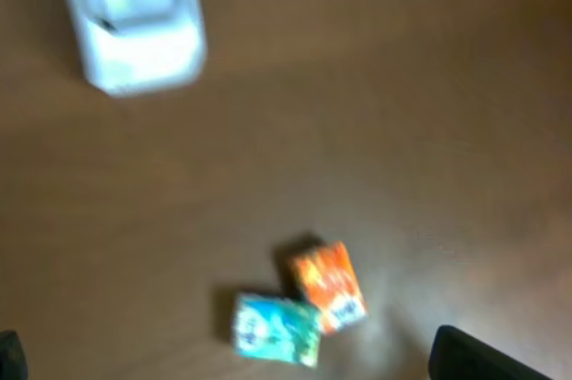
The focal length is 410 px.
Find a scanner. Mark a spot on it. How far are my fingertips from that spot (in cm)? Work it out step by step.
Where the fingertips would meet: pixel (227, 352), depth ≈ 9.5 cm
Scanner: pixel (135, 29), depth ≈ 30.9 cm
Forward = object depth − fingertip depth = 30.9 − 9.5 = 21.4 cm
Right of the fingertips ≈ -7.2 cm
Down from the fingertips ≈ -16.7 cm
Straight-line distance = √(forward² + right² + down²) = √(21.4² + (-7.2)² + (-16.7)²) = 28.1 cm
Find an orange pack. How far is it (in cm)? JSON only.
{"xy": [329, 285], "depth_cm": 39.5}
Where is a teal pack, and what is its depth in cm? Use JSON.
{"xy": [277, 328], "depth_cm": 36.6}
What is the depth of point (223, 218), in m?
0.389
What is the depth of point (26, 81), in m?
0.343
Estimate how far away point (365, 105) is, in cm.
44.7
